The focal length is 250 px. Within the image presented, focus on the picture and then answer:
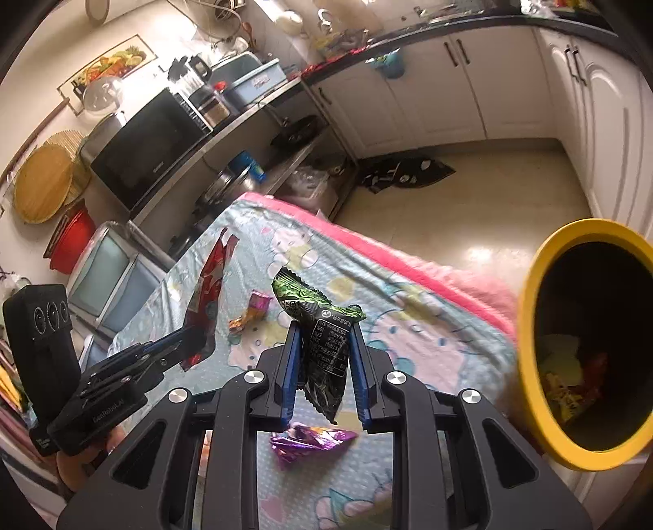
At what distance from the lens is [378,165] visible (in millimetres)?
1467

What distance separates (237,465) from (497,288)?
225mm

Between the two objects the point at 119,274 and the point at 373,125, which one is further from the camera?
the point at 373,125

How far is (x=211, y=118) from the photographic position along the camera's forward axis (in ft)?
2.849

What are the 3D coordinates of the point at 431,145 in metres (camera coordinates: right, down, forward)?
(0.603, -0.691, 1.205)

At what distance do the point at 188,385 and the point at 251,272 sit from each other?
8.34 inches

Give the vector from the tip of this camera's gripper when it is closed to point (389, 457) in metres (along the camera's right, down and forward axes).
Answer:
(0.047, 0.105, 0.013)

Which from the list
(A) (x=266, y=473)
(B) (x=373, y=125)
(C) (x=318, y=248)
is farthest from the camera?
(B) (x=373, y=125)

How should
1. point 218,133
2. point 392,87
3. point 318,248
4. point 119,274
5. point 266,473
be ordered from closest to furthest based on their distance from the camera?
point 266,473
point 318,248
point 119,274
point 218,133
point 392,87

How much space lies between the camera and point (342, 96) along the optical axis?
117.1 cm

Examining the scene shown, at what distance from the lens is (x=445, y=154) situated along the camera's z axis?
120.4 centimetres

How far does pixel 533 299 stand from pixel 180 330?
1.007ft

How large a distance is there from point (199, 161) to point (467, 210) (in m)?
1.370

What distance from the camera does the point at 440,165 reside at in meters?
1.201

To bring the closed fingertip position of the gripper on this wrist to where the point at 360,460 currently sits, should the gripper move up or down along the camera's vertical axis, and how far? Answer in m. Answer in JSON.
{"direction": "down", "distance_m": 0.114}

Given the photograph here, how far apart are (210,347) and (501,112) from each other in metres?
1.397

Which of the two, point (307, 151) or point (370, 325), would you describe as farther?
point (307, 151)

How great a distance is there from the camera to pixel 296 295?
119mm

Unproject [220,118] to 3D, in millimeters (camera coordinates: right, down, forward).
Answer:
(-452, -652, 884)

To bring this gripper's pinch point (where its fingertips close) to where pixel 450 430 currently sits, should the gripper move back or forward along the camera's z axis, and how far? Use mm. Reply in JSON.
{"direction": "back", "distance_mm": 67}

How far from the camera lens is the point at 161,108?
59.7 centimetres

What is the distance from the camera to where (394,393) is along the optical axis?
0.239ft

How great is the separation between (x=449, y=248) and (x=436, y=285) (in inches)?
31.37

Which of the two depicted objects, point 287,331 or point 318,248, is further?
point 318,248

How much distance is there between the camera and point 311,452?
0.174 metres

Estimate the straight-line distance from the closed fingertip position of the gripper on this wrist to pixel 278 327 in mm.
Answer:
176

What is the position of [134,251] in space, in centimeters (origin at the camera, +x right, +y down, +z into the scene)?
(-72.3, -6.2, 74.8)
